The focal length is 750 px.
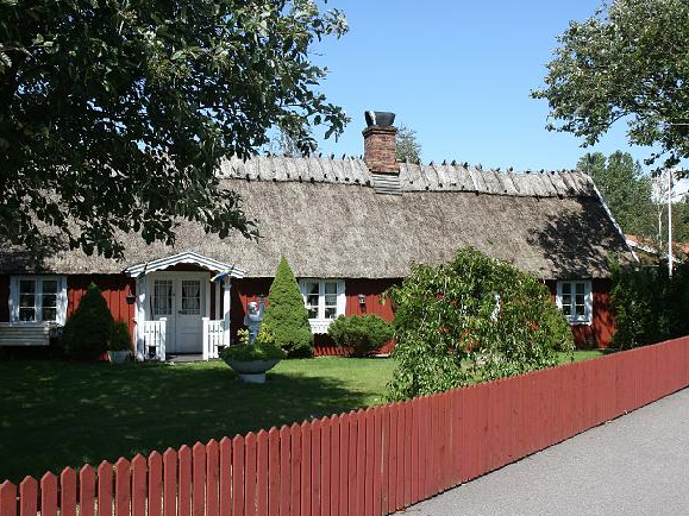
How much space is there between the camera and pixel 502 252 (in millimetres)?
26348

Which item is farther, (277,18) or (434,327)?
(434,327)

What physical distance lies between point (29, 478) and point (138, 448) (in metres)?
5.49

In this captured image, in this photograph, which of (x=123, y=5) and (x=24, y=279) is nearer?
(x=123, y=5)

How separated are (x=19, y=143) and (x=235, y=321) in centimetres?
1435

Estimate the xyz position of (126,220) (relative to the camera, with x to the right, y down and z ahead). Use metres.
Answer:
(-3.33, -0.57, 11.37)

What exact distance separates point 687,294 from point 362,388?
13024 mm

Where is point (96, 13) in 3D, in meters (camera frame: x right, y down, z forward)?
(-2.78, -2.74, 8.29)

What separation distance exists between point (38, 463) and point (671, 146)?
17336 millimetres

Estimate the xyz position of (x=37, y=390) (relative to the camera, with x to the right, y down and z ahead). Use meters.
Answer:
(-6.17, 2.67, 14.88)

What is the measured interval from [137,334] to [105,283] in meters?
1.77

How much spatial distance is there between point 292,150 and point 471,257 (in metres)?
45.2

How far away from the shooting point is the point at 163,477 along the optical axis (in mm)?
5413

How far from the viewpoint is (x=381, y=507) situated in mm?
7607

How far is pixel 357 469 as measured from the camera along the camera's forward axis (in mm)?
7249

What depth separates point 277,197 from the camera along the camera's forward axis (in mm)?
25135

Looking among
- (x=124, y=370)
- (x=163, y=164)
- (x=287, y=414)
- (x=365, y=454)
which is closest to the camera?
(x=365, y=454)

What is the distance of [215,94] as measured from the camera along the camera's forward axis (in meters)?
9.19

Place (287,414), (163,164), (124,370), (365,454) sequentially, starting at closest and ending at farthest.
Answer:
(365,454) < (163,164) < (287,414) < (124,370)

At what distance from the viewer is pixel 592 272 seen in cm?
2652

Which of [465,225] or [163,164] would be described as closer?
[163,164]

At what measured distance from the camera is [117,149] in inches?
358

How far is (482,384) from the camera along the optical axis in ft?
30.4
